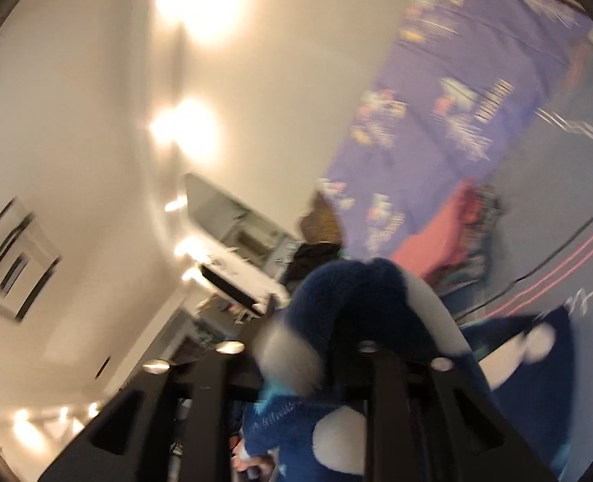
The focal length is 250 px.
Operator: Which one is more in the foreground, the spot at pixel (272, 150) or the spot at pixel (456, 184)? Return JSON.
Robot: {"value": "spot at pixel (456, 184)"}
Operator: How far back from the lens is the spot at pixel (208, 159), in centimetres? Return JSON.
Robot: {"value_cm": 207}
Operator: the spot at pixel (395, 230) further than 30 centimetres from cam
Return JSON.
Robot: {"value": true}
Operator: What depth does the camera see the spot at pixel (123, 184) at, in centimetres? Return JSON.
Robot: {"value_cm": 216}
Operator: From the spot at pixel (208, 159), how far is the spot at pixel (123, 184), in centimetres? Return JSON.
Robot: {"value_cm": 110}
